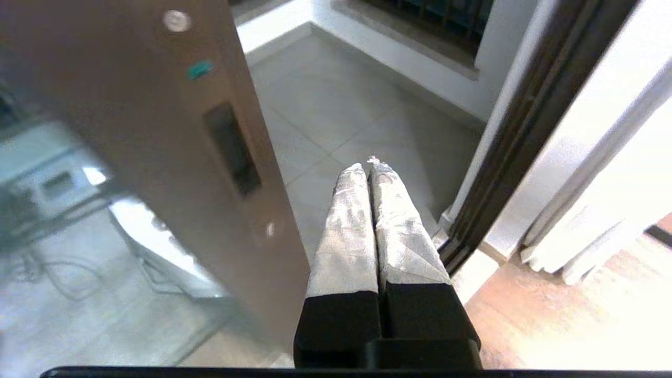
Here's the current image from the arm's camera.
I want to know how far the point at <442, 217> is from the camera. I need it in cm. About 133.4 centimetres
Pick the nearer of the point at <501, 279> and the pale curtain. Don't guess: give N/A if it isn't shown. The pale curtain
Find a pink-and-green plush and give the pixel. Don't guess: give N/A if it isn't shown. N/A
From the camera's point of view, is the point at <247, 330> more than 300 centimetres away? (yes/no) No
